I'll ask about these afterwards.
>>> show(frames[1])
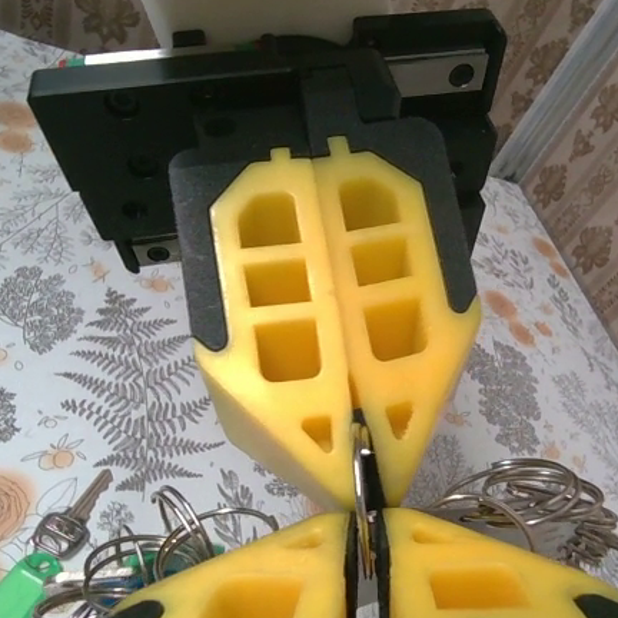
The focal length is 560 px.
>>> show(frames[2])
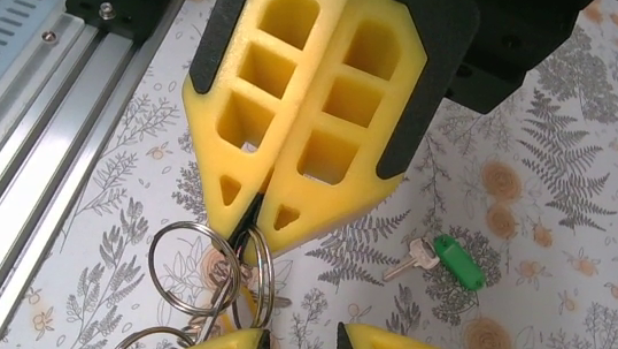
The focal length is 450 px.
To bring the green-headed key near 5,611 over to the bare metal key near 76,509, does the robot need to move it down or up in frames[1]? up
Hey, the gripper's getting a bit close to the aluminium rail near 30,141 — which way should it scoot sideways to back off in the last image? right
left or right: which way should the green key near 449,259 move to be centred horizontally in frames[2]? left
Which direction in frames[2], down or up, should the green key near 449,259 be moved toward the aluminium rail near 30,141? up
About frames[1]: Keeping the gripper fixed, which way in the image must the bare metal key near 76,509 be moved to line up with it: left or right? right
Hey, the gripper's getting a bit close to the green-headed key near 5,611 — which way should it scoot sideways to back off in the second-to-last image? right
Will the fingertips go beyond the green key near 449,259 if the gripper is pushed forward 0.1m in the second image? no
